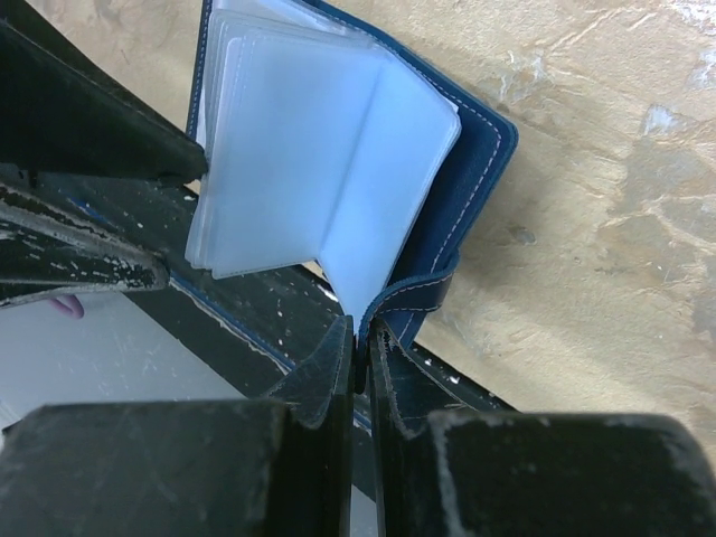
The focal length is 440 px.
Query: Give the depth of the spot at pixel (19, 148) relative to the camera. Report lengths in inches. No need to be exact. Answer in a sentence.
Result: From where the picture was taken, the spot at pixel (19, 148) is about 6 inches away.
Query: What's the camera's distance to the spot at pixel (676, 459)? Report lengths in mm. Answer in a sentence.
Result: Measured from the camera, the spot at pixel (676, 459) is 31 millimetres away.
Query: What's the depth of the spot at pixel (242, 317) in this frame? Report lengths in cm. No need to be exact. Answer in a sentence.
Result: Seen from the camera, the spot at pixel (242, 317) lies at a depth of 26 centimetres.
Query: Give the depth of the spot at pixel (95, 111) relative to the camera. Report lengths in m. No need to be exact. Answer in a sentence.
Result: The spot at pixel (95, 111) is at a depth of 0.13 metres.
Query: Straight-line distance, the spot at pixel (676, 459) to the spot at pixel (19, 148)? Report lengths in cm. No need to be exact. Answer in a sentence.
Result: Measured in 3D, the distance from the spot at pixel (676, 459) to the spot at pixel (19, 148) is 18 centimetres.
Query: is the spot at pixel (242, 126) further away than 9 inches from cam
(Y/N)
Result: N
